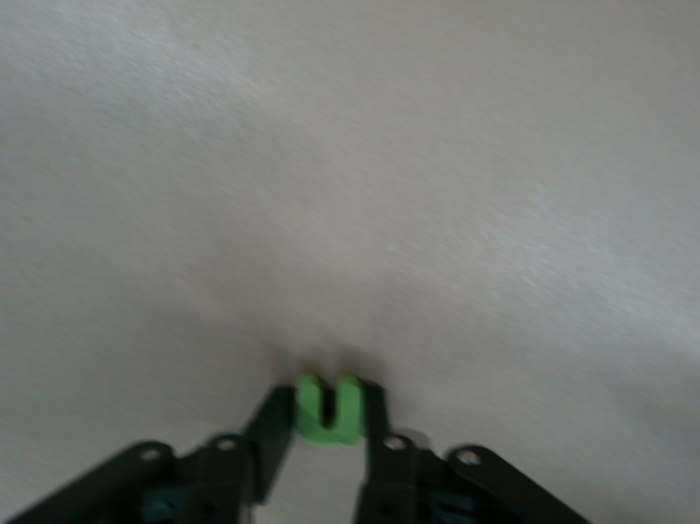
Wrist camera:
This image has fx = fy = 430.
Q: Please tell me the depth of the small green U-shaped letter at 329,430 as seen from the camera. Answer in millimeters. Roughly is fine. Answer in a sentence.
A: The small green U-shaped letter at 329,430 sits 148 mm from the camera.
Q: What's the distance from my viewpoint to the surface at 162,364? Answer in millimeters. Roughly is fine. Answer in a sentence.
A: The distance between the lens and the surface at 162,364 is 152 mm.
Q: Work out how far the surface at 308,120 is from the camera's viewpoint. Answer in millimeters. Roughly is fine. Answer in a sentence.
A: Relative to the camera, the surface at 308,120 sits at a depth of 141 mm.
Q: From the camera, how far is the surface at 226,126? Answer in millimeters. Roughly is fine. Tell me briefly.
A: The depth of the surface at 226,126 is 140 mm.
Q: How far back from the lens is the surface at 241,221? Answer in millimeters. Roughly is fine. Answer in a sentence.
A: Relative to the camera, the surface at 241,221 sits at a depth of 145 mm.
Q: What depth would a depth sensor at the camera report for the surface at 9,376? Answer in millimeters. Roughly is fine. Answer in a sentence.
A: In this image, the depth of the surface at 9,376 is roughly 150 mm.
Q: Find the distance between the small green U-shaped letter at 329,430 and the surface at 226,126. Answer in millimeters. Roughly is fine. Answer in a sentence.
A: The Euclidean distance from the small green U-shaped letter at 329,430 to the surface at 226,126 measures 109 mm.
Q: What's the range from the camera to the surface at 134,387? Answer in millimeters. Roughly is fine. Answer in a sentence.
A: Seen from the camera, the surface at 134,387 lies at a depth of 153 mm.
